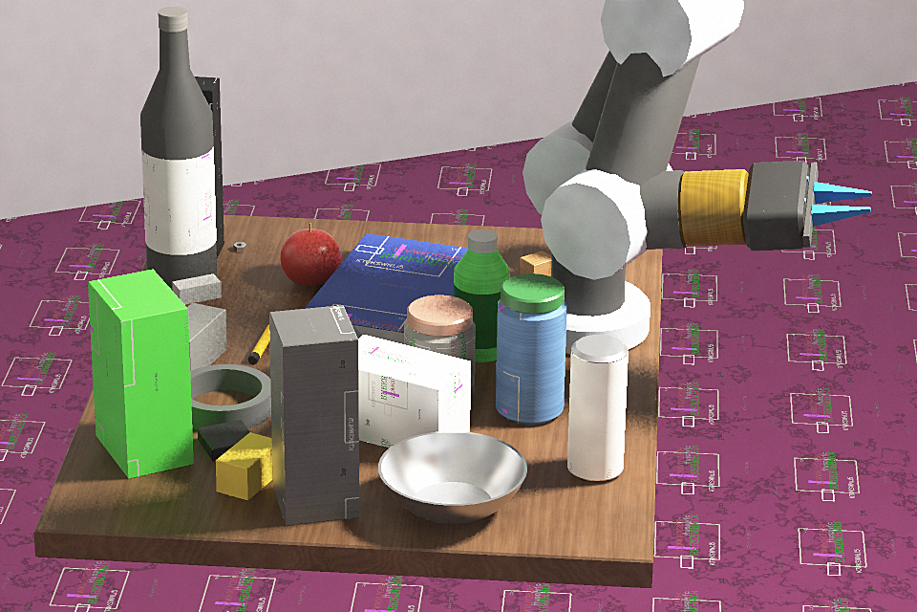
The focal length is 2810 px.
**Check if the spot at (342, 387) is closer to camera than the block @ (198, 289). Return a boolean.**
True

**Estimate depth: the plug @ (221, 437). Give it in meters.**
I'd estimate 2.70 m.

**Compute the depth of the pen @ (260, 347) in camera coordinates. Give it in meters.**
It's about 2.88 m away.

**From this vantage point, how far off is the spot at (528, 309) (meters)?**
About 2.70 m.

**Work out whether the spot at (813, 76) or the jar @ (531, 349) is the more distant one.**
The spot at (813, 76) is deeper.

